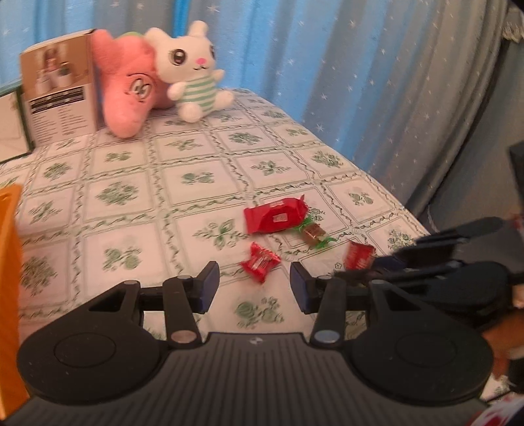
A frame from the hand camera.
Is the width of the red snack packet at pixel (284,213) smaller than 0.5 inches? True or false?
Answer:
false
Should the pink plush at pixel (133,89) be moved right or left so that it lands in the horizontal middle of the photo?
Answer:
right
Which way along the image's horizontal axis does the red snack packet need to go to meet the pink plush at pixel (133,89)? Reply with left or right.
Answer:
left
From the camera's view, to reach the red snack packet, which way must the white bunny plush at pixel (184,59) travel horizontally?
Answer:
right
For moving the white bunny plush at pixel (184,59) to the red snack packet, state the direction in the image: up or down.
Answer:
down
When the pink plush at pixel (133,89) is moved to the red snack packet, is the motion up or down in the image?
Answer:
down
